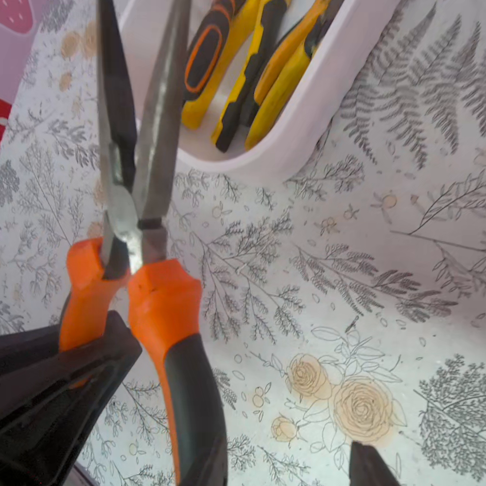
[request] If a right-to-left scan line sweeps across the photo, does it pass the gripper after or before the orange-handled pliers at pixel (120, 260)?
[reply] before
[request] To put the orange-handled pliers at pixel (120, 260) at the image centre by turning the camera, should the camera turn left or right?
[reply] left
